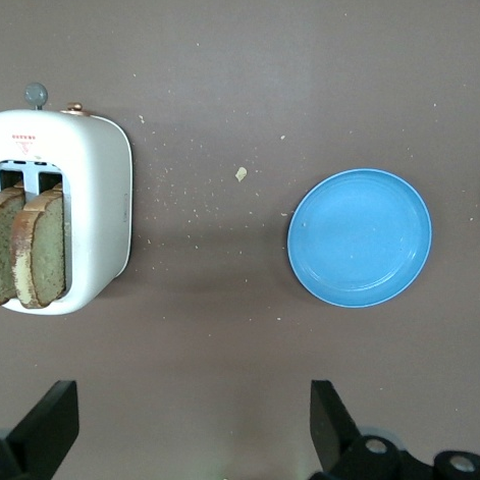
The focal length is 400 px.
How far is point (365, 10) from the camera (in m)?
0.499
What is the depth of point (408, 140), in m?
0.535
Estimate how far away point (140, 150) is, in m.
0.551
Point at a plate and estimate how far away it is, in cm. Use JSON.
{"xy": [361, 229], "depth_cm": 56.2}
